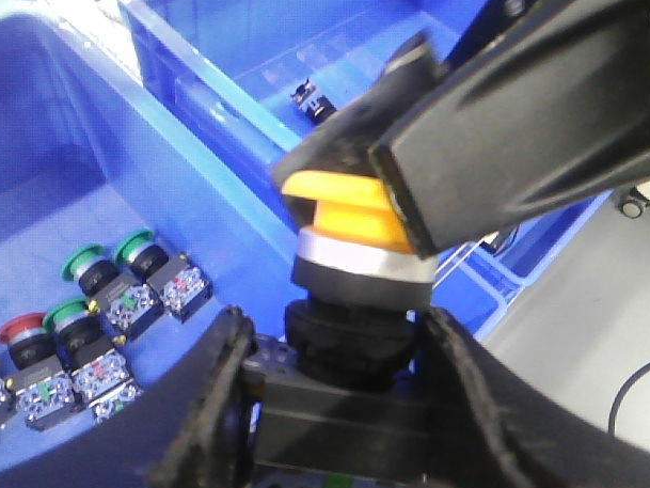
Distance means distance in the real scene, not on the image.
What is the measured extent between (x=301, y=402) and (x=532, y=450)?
0.159 feet

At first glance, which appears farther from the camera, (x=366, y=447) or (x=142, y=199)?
(x=142, y=199)

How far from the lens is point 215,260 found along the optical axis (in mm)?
386

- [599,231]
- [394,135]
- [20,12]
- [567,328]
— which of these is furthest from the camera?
[599,231]

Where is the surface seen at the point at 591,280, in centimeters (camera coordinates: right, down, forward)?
(73.5, 9.9, 145.0)

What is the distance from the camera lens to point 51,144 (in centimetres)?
46.6

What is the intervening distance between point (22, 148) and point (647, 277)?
155.3cm

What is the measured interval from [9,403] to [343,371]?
348 millimetres

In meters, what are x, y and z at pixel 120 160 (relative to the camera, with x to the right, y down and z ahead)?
(-0.164, -0.067, 0.421)

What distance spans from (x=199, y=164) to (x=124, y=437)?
0.858ft

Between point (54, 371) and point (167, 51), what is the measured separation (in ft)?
0.781

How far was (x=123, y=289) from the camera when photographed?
0.405 m

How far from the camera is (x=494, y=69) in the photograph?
0.082 m

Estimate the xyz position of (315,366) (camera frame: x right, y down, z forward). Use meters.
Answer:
(-0.002, 0.025, 0.109)

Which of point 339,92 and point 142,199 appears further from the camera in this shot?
point 339,92

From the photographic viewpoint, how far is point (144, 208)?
448mm

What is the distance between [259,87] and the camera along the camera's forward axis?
585mm

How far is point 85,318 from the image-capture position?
391 mm

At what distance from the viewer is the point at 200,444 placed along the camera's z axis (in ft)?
0.252

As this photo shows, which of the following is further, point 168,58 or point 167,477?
point 168,58

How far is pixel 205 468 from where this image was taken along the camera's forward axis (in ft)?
0.264

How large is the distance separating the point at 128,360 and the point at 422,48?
0.346 metres

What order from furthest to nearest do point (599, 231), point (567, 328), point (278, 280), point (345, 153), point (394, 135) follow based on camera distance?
point (599, 231) → point (567, 328) → point (278, 280) → point (345, 153) → point (394, 135)
